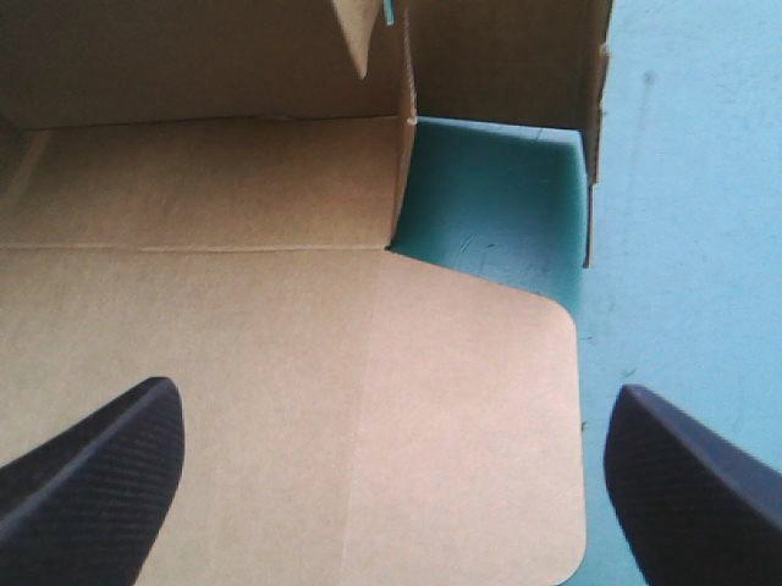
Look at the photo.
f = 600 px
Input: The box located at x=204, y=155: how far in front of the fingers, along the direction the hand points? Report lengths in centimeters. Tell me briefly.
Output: 28 centimeters or so.
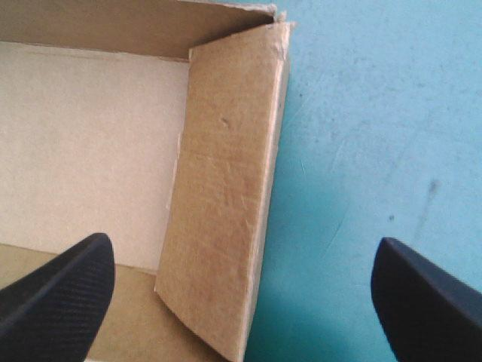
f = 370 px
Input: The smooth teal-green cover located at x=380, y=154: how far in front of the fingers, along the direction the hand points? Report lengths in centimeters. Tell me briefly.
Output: 16 centimeters or so.
